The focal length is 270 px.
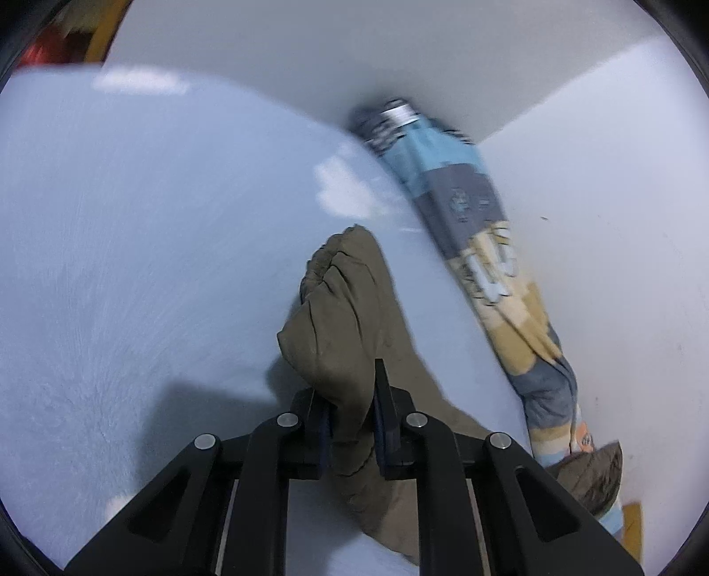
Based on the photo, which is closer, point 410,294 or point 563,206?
point 410,294

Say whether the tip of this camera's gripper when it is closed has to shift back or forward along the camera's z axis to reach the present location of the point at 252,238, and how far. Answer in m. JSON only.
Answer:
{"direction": "forward", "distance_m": 0.062}

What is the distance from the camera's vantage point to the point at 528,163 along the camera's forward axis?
29.66 inches

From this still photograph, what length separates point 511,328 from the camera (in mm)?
465

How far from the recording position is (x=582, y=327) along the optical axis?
732 mm

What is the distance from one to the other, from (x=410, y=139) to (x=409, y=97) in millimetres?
135

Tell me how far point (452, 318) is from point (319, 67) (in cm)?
45.7

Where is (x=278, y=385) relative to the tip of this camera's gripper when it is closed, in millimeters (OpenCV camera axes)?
(-45, 19, 26)

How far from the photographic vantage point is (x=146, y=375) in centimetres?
10.2

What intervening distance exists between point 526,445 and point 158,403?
0.64m

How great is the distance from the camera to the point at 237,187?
203 millimetres

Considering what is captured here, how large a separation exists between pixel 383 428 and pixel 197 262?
0.474ft

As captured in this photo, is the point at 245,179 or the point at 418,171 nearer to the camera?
the point at 245,179

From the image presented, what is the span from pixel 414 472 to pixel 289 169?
293mm

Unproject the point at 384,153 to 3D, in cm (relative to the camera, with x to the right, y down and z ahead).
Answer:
(6.5, -28.8, 49.3)

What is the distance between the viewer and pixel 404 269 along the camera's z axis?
352 mm

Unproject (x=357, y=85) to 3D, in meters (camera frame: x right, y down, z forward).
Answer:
(0.009, -0.386, 0.389)

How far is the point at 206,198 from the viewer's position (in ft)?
0.57

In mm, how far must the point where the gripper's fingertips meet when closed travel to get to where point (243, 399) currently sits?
65

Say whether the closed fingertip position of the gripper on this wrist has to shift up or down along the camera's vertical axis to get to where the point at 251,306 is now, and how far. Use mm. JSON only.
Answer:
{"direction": "up", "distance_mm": 28}

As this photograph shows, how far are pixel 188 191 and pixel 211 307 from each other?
0.10 m

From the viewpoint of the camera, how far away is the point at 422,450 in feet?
0.21

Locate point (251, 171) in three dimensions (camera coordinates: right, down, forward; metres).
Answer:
(-0.095, -0.117, 0.224)

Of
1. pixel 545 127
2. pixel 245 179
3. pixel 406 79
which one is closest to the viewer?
pixel 245 179

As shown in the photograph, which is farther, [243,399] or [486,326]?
[486,326]

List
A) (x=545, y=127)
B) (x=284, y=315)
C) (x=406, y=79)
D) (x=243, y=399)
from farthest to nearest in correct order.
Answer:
(x=545, y=127), (x=406, y=79), (x=284, y=315), (x=243, y=399)

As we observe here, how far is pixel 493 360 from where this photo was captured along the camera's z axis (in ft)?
1.53
